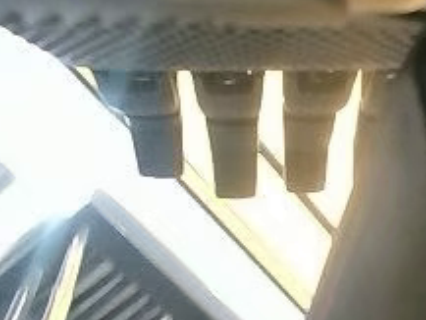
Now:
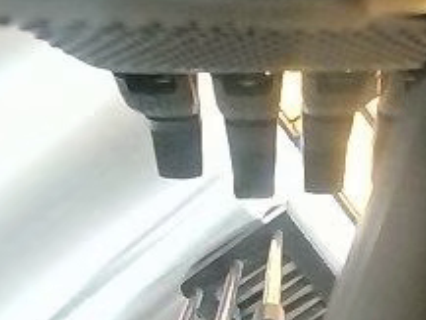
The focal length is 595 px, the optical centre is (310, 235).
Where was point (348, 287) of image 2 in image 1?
on the gripper
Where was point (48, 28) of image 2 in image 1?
on the gripper
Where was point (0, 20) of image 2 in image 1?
on the gripper
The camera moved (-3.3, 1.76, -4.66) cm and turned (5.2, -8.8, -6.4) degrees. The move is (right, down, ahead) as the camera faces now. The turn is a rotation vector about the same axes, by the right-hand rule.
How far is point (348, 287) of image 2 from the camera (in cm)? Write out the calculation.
Same point in image 1: it moves with the camera, so can't triangulate
Depth ≈ 6.4 cm
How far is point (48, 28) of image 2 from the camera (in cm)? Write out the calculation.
Same point in image 1: it moves with the camera, so can't triangulate
Depth ≈ 6.8 cm
